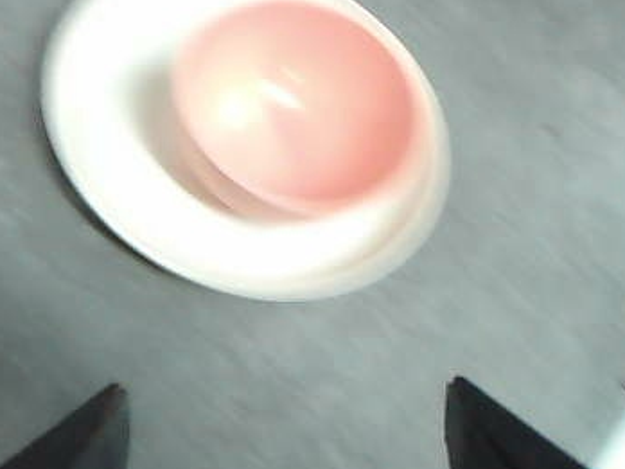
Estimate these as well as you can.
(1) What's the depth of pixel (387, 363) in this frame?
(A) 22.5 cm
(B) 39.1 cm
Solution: (B) 39.1 cm
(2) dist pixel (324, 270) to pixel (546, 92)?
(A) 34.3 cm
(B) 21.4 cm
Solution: (B) 21.4 cm
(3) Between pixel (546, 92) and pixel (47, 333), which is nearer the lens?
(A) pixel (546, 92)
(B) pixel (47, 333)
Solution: (B) pixel (47, 333)
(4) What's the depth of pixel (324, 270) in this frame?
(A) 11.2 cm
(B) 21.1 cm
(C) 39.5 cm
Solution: (C) 39.5 cm
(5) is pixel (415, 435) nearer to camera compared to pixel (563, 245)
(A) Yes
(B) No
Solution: (A) Yes
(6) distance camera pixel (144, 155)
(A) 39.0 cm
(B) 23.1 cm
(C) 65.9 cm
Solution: (A) 39.0 cm
